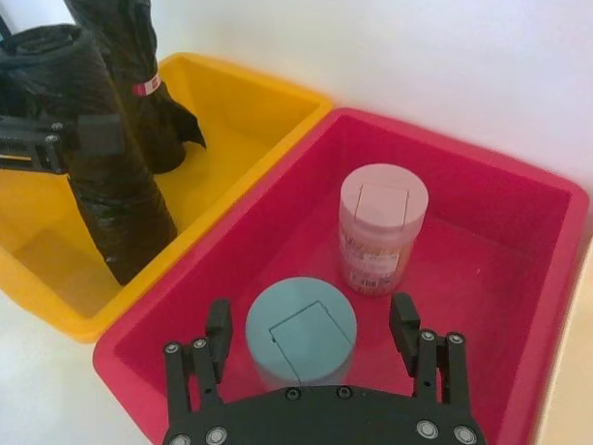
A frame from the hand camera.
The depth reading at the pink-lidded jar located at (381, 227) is 20 centimeters.
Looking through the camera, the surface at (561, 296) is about 18 centimeters away.
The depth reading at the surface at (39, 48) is 18 centimeters.
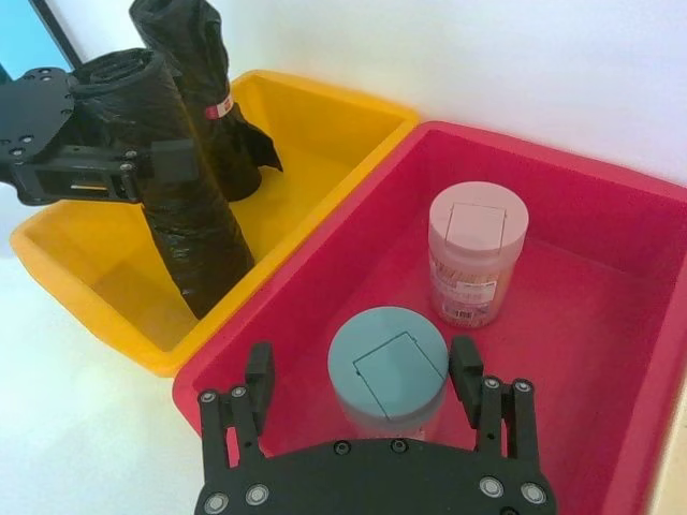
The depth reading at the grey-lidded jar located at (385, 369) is 17 centimeters.
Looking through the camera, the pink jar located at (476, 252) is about 21 centimeters away.
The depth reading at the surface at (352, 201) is 25 centimeters.
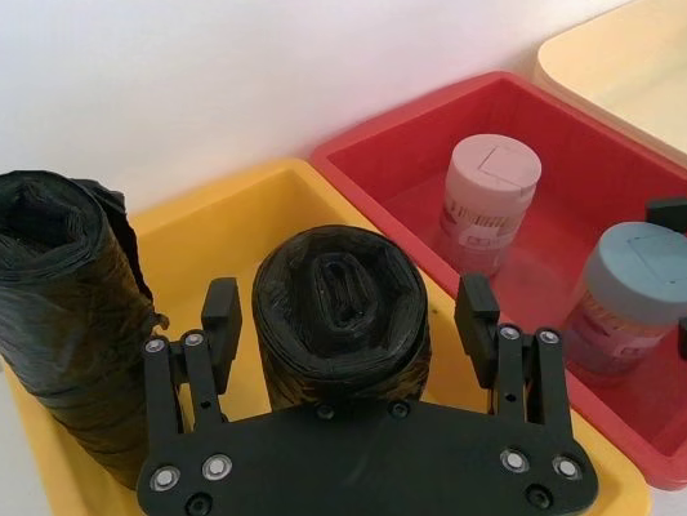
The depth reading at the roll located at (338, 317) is 12 centimeters.
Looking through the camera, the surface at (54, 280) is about 13 centimeters away.
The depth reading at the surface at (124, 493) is 24 centimeters.
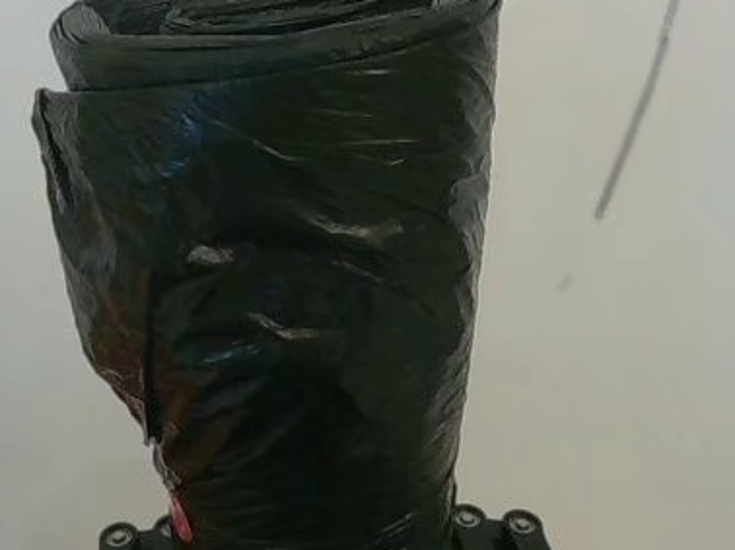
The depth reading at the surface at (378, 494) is 10 centimeters.
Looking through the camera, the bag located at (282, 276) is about 8 centimeters away.
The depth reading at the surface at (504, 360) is 26 centimeters.
